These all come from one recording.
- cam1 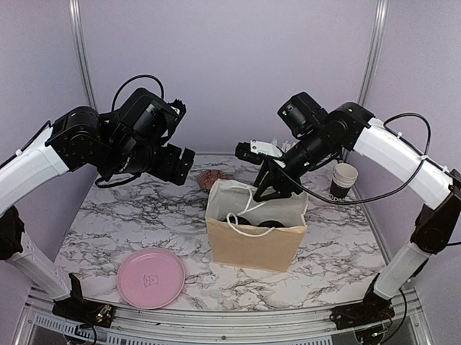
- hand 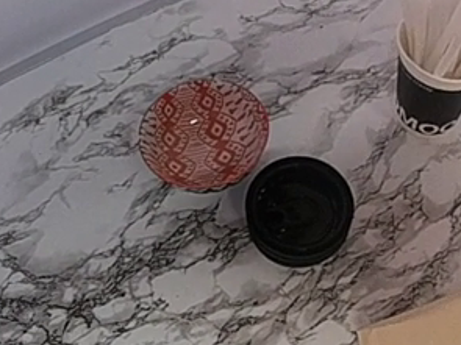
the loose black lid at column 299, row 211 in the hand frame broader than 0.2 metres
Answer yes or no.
no
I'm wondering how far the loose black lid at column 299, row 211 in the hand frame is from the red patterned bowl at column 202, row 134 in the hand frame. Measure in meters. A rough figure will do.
0.13 metres
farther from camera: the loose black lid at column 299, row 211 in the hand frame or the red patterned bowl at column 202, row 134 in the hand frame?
the red patterned bowl
